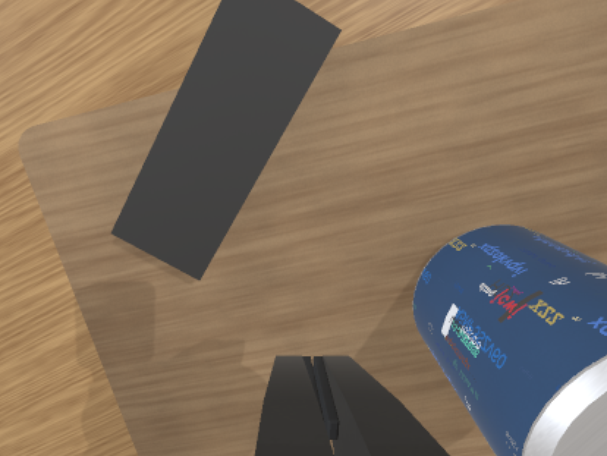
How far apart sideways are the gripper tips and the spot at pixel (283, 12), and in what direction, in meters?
Left by 0.005 metres.
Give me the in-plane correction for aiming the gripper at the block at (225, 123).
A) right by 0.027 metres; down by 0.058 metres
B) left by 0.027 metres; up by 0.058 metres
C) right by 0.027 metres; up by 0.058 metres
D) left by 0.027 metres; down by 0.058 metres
B
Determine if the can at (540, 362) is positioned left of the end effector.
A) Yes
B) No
B
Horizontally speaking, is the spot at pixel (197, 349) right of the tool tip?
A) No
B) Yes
A
